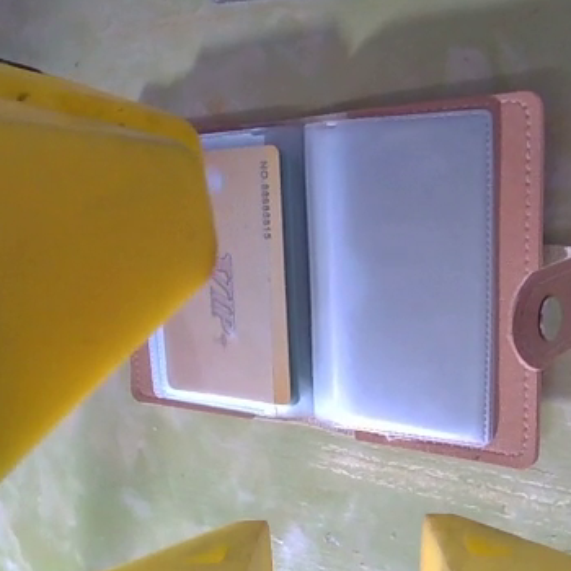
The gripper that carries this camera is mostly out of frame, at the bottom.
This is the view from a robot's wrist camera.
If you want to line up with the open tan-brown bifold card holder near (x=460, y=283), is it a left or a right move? Right, I think.
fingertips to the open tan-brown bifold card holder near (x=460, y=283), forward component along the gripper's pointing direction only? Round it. Around 10cm forward.
